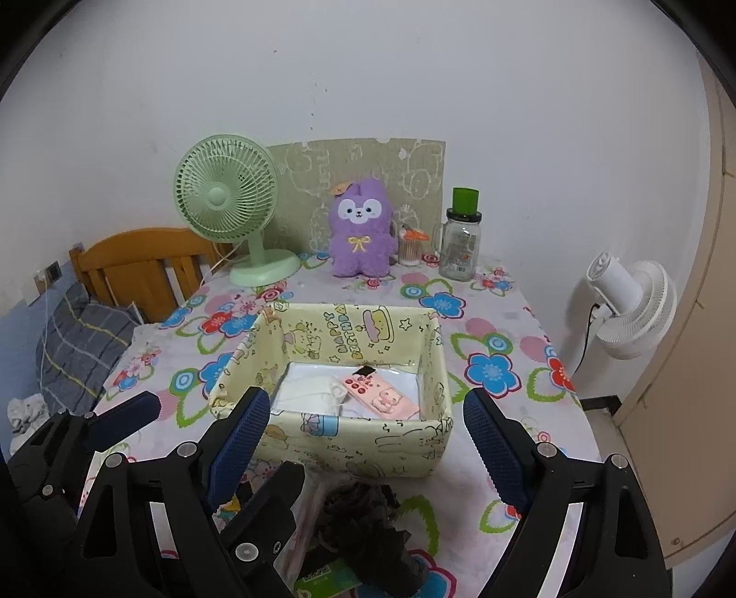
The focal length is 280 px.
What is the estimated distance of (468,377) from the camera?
1.125 feet

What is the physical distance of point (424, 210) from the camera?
0.626m

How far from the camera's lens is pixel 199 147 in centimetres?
36.9

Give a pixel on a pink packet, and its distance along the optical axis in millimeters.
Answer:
(382, 396), 302 millimeters

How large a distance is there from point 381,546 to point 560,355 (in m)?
0.953

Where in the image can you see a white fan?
(630, 308)

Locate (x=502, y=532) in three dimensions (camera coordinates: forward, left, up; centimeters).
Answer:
(17.7, -12.3, -19.7)

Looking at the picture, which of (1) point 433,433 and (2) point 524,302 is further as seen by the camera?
(2) point 524,302

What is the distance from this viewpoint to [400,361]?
1.109ft

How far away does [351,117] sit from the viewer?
0.518 metres

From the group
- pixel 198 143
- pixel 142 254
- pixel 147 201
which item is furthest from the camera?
pixel 142 254

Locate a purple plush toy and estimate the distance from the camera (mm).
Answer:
(361,230), 549 mm

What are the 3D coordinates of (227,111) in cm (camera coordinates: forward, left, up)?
(50.4, 34.3, 50.4)

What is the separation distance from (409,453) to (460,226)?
43.4 centimetres

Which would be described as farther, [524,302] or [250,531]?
[524,302]

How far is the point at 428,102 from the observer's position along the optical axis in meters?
0.479

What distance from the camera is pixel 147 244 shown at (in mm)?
691

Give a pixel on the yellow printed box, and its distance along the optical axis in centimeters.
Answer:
(368, 442), 19.6 centimeters

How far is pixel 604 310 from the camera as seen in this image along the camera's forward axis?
1.752 ft

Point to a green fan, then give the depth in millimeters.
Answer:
[230, 207], 435 millimeters

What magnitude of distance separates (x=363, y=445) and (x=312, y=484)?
7.6 cm

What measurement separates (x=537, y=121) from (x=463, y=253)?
0.398 metres

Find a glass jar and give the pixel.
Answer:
[460,244]
